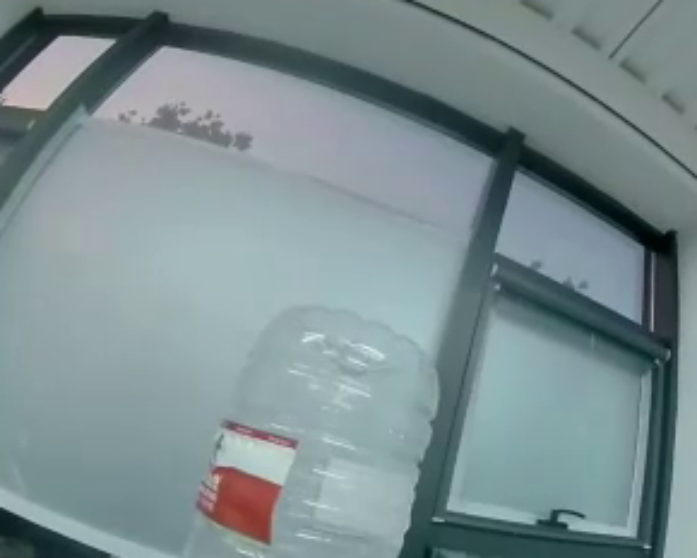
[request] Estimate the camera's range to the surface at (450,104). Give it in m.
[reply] About 1.507 m
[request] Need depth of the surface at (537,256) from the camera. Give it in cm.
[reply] About 125.3 cm
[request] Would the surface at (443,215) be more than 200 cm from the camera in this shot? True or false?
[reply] False
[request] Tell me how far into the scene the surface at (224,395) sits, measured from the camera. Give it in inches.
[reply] About 39.3 in
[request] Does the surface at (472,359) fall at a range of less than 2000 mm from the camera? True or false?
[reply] True
